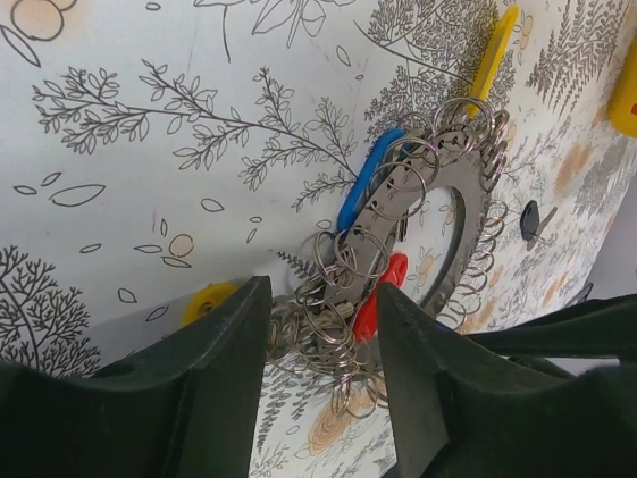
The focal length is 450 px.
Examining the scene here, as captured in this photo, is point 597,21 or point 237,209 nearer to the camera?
point 237,209

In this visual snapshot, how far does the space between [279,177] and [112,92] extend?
0.186 feet

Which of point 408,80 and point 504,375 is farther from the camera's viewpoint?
point 408,80

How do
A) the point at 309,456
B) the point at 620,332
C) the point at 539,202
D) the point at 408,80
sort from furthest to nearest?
the point at 539,202 > the point at 309,456 > the point at 408,80 > the point at 620,332

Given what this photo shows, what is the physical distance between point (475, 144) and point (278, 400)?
0.494 feet

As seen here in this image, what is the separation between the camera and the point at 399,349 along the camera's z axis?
9.6 centimetres

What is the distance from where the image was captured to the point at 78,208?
101mm

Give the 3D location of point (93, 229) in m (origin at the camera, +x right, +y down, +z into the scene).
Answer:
(-0.053, -0.002, 0.106)

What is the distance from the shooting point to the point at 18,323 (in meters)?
0.102

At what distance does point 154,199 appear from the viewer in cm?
11.4

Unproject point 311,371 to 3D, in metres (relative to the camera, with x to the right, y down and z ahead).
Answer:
(-0.003, 0.061, 0.205)

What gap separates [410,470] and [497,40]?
182mm

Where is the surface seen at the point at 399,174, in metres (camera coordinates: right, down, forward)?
(0.033, -0.026, 0.179)

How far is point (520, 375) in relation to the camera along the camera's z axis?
70 mm

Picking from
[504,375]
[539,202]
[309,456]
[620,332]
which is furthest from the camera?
[539,202]

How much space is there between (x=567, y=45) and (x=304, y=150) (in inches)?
8.61

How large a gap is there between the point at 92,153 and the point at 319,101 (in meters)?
0.070

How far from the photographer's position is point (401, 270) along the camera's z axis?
0.222m

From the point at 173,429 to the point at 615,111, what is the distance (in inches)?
17.74

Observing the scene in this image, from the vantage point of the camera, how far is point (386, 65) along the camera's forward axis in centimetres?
15.6

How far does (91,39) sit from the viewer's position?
0.089 m

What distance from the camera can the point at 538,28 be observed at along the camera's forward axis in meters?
0.229

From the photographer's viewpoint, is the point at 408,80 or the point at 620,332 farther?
the point at 408,80
